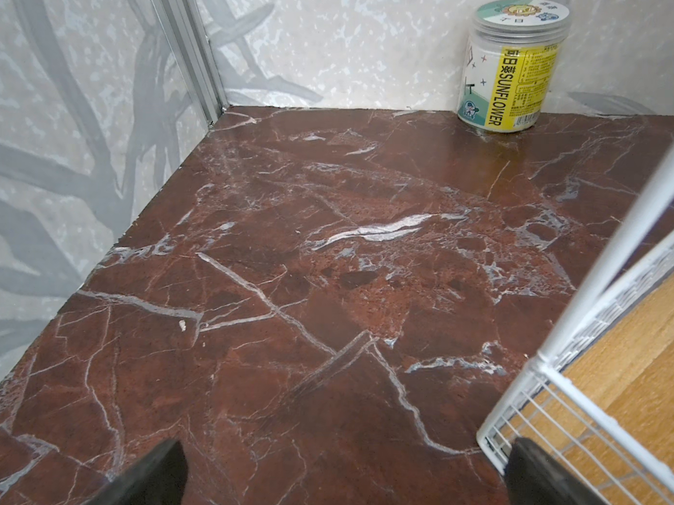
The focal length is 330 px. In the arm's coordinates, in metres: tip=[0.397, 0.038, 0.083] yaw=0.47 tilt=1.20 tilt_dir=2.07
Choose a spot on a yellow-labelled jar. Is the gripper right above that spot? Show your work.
Yellow-labelled jar: pixel (520, 30)
Spot straight below the gripper: (357, 502)
Error right in the picture ~ 0.146 m
Error up in the picture ~ 0.292 m
Picture right, in the arm's axes = (cos(yaw), sin(yaw)) = (cos(0.47), sin(0.47)) = (0.892, 0.453)
Picture up, in the arm's axes = (-sin(yaw), cos(yaw)) = (-0.453, 0.892)
Move = error right * picture right + error up * picture up = 0.146 * (0.892, 0.453) + 0.292 * (-0.453, 0.892) = (-0.002, 0.327) m
Goal = tip + move = (0.397, 0.038) + (-0.002, 0.327) = (0.395, 0.365) m
Length of the move = sqrt((-0.002)**2 + 0.327**2) = 0.327 m
Lined up (within 0.02 m)? 0.327 >= 0.02, so no
